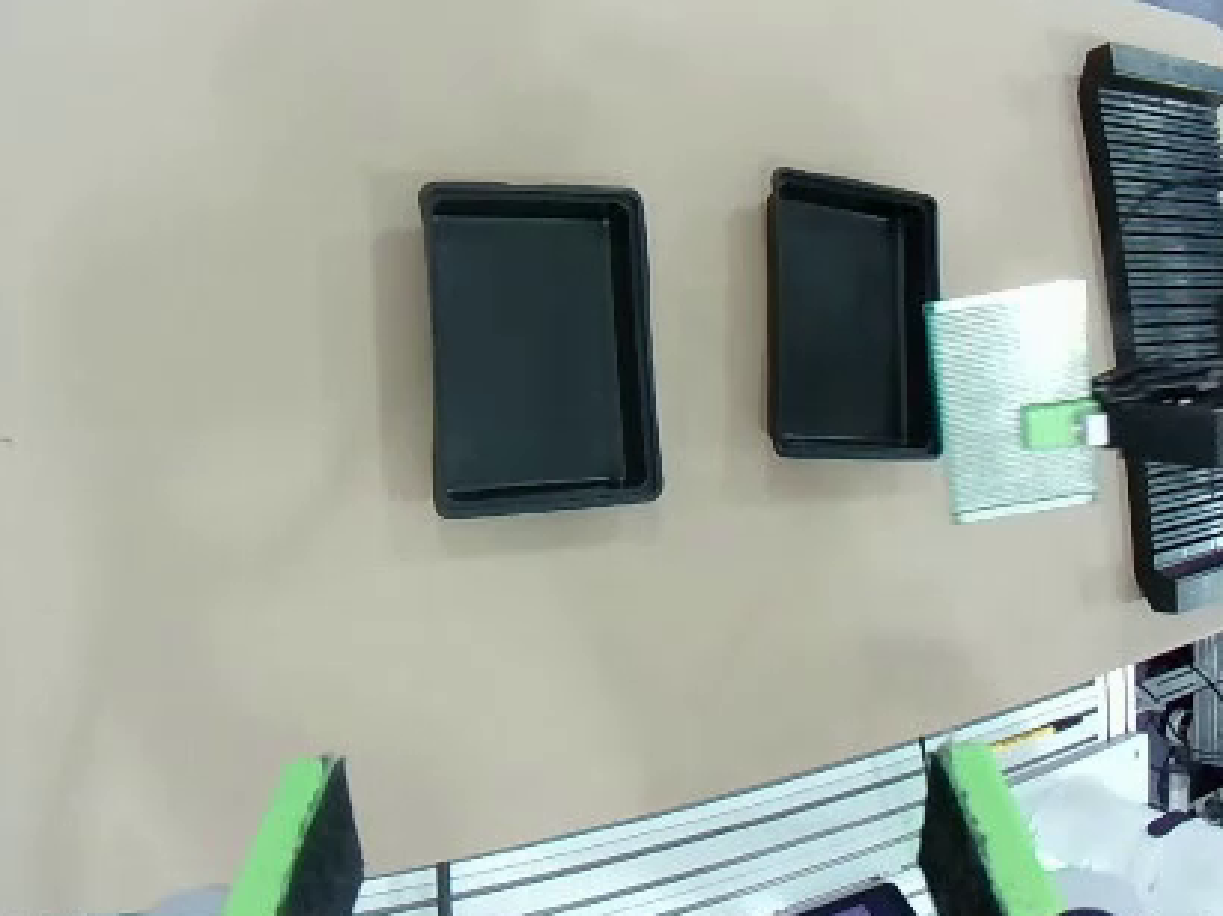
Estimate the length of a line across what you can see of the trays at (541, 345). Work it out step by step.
Physical size ≈ 13.1 cm
Endpoints: (432, 351), (652, 340)
Size in pixels = sqrt((652 - 432)^2 + (351 - 340)^2) = 220 px
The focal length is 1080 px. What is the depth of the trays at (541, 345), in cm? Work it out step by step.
Distance from the camera = focal length * physical size / size in pixels = 1080 * 13.1 / 220 = 64.3 cm
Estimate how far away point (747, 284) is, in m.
0.703
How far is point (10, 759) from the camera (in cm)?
50.9
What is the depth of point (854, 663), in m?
0.730
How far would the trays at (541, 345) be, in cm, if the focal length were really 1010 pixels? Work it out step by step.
Distance from the camera = focal length * physical size / size in pixels = 1010 * 13.1 / 220 = 60.1 cm
